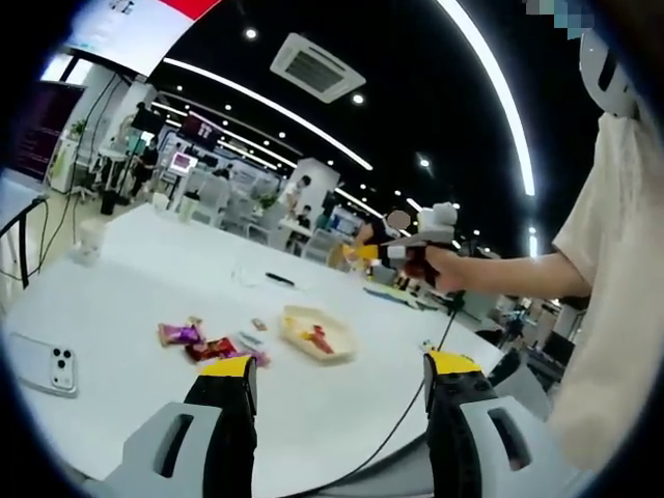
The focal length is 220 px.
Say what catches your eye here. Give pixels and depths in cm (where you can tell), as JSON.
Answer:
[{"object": "phone", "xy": [37, 365]}, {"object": "orange packet", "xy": [358, 252], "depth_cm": 40.5}]

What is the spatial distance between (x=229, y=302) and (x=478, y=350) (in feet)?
4.536

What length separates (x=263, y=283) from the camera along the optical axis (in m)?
0.697

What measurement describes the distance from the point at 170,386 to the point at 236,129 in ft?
20.815

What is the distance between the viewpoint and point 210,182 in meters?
1.753

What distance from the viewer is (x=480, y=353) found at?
3.339 feet

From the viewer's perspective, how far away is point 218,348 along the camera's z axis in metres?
0.305

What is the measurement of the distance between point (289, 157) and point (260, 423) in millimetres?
6010

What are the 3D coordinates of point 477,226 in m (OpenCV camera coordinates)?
(3.495, -0.666, 4.602)

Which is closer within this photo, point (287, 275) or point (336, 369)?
point (336, 369)

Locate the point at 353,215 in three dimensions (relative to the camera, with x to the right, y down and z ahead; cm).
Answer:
(41.0, -91.4, 518.8)

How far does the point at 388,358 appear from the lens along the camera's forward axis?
583mm

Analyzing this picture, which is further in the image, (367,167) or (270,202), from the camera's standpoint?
(367,167)

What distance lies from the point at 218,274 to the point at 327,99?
2.626m

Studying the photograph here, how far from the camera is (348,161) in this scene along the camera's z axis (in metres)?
5.145

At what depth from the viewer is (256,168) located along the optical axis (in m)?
5.212

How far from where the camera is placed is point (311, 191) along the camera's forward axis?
16.612 ft

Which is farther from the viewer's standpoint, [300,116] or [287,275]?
[300,116]
